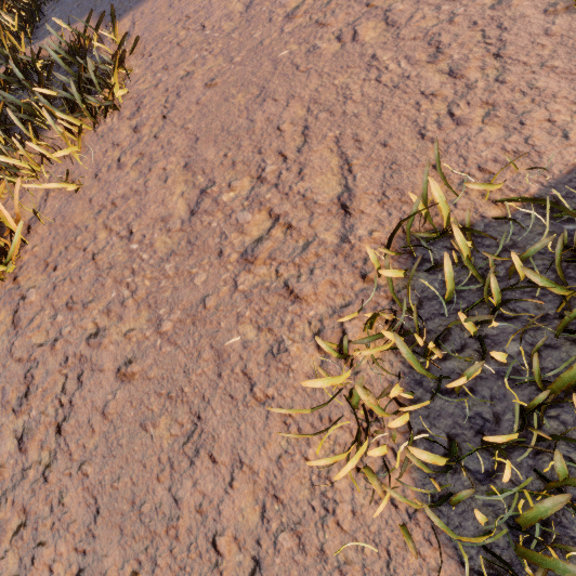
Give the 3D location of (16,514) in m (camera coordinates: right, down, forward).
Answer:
(-3.04, 2.53, 3.71)

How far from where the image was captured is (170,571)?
3.09 m

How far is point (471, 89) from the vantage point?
179 inches

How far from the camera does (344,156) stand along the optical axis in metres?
4.56

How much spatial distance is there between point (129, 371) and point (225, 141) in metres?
3.59

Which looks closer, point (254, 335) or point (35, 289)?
point (254, 335)

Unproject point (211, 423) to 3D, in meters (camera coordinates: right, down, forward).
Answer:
(-0.78, 1.36, 3.46)

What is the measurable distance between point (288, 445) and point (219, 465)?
27.7 inches

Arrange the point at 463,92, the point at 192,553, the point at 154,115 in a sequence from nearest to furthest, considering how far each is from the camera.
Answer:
1. the point at 192,553
2. the point at 463,92
3. the point at 154,115

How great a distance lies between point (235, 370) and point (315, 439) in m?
1.04

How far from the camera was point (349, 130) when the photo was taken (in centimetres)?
473

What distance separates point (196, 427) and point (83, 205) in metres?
4.03

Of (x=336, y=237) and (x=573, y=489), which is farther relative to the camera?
(x=336, y=237)

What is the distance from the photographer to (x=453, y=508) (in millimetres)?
2747

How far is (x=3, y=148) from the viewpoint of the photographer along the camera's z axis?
5692mm

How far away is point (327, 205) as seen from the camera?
428 centimetres

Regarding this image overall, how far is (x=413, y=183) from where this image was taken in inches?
163

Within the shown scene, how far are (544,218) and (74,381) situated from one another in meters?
5.46

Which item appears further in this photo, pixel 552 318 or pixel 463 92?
pixel 463 92

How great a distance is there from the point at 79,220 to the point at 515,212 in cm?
578

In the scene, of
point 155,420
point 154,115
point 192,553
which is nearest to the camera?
point 192,553

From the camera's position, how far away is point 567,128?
13.1 feet

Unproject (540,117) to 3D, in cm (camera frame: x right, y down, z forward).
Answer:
(287, -195, 413)
